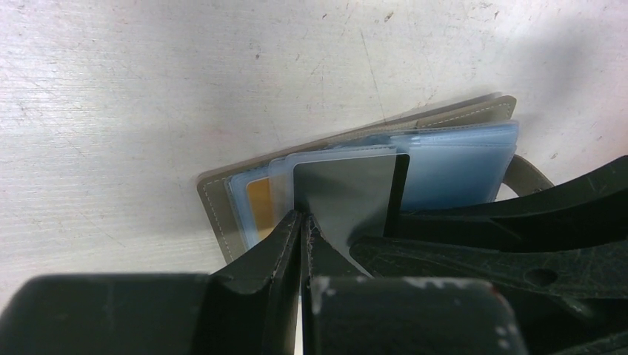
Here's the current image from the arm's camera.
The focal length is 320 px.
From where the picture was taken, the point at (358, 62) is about 13cm away.
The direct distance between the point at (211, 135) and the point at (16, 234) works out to 8cm.
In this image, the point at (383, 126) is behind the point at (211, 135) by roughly 3cm.
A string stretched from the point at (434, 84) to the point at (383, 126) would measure 3cm.
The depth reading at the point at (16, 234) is 12cm.
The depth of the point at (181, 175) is 13cm.
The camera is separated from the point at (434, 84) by 15cm.
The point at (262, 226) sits 15cm from the camera.
